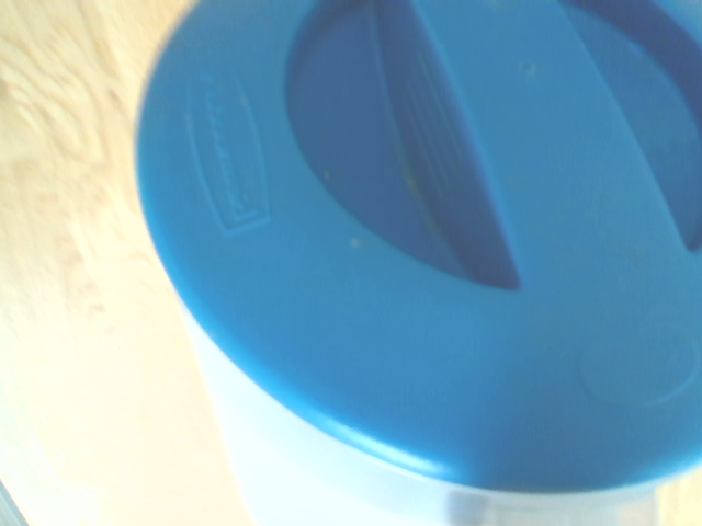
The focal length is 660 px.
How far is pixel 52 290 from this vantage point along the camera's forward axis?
1.177 feet

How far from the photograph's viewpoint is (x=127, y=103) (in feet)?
1.075

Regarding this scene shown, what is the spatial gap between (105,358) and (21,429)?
0.219 ft

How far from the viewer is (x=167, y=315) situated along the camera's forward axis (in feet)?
1.211

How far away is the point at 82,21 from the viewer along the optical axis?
315 millimetres

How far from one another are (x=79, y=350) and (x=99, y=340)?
0.012 meters

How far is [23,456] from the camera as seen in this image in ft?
1.285

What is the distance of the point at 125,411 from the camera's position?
1.279 feet

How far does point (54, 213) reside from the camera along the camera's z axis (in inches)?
13.56

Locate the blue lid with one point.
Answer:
[440, 220]

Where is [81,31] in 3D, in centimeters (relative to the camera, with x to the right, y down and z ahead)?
(-12.7, -10.7, 31.6)

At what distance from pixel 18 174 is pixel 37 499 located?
0.200 metres

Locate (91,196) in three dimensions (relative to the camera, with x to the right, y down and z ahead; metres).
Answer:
(-0.134, -0.031, 0.343)

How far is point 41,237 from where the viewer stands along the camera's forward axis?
34.8 cm

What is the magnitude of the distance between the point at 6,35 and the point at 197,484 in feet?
0.890
